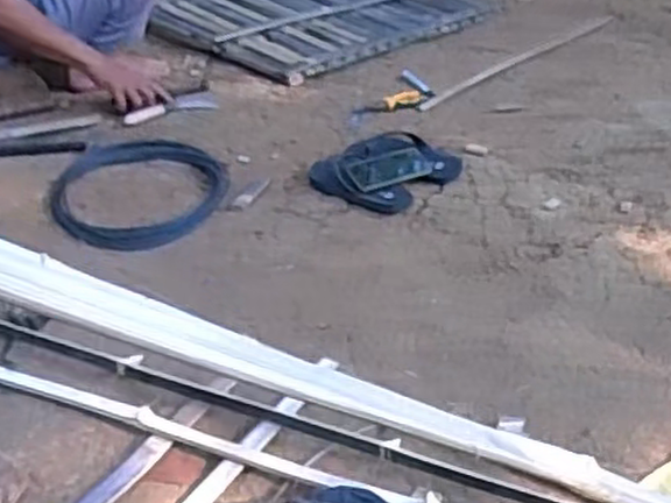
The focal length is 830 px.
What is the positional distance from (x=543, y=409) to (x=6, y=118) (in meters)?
1.44

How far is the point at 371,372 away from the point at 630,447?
427mm

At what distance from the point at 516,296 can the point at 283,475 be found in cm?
53.2

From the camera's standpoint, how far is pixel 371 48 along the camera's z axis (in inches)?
94.20

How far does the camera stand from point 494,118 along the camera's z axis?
204.9 centimetres

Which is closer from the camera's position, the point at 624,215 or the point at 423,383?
the point at 423,383

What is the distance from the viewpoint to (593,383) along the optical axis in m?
1.23

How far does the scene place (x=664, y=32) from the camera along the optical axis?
2.56 m

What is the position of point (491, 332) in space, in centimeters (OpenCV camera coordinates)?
(26.0, 13.4, 137.3)

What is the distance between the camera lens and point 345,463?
1.17 m

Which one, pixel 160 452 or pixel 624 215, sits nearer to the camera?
pixel 160 452

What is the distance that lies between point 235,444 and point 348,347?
251 millimetres

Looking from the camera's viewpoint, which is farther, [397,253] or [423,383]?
[397,253]

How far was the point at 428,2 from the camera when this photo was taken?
2708mm

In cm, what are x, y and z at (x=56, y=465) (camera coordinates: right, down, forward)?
(-38.1, 30.3, 123.2)

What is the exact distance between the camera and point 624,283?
145.2 cm

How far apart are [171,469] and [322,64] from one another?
139.7 centimetres

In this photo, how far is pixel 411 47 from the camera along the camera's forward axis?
2406 mm

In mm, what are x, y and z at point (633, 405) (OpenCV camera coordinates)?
(448, 230, 1187)

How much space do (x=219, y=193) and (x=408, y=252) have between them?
1.480 ft

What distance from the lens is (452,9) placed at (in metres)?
2.68
